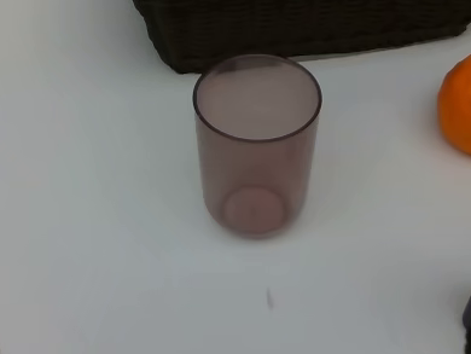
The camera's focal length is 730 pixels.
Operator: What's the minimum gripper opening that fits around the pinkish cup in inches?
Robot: 2.5 in
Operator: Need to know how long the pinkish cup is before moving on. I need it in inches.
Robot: 4.4 in
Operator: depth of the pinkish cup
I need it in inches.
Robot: 14.8 in
